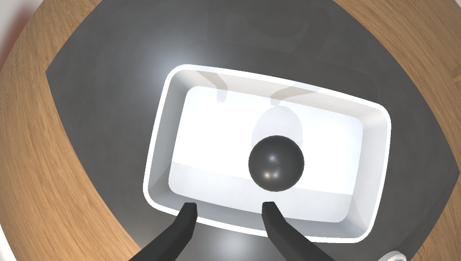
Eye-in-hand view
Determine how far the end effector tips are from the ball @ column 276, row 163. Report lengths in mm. about 77 mm
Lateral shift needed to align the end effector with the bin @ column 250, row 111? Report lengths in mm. right 30 mm
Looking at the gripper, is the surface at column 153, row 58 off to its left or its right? left
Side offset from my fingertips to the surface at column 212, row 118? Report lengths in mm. left 23 mm
